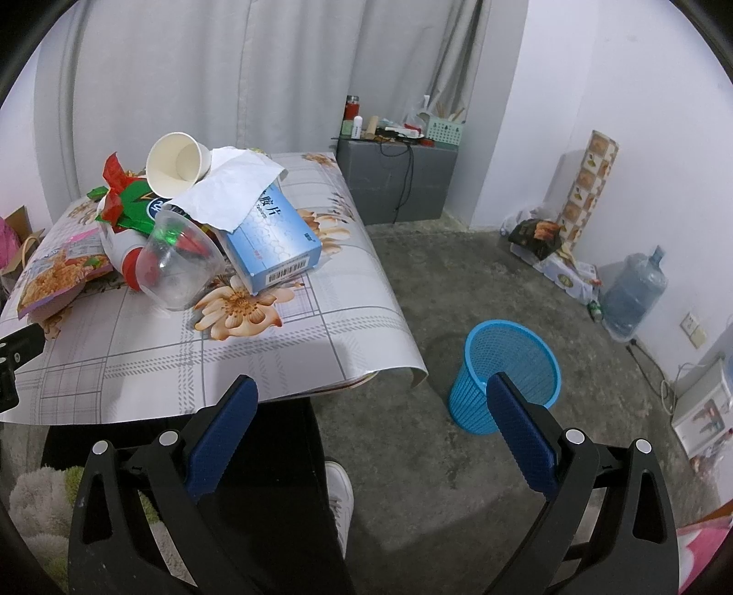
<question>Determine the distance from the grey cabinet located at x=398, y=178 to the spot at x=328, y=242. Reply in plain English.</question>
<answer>Approximately 1.029 m.</answer>
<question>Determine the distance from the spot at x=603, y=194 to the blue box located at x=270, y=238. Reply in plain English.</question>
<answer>Approximately 1.615 m.</answer>
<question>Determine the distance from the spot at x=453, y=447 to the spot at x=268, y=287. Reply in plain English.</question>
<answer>Approximately 0.616 m.</answer>
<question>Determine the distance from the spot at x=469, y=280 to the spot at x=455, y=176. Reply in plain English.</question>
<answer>Approximately 0.652 m.</answer>
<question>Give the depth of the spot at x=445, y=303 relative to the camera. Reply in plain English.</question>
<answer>I'd estimate 1.001 m.</answer>
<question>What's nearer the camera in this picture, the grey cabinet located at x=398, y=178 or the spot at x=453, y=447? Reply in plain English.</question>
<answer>the spot at x=453, y=447</answer>
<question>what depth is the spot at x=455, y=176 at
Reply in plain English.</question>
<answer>Its depth is about 1.393 m.</answer>
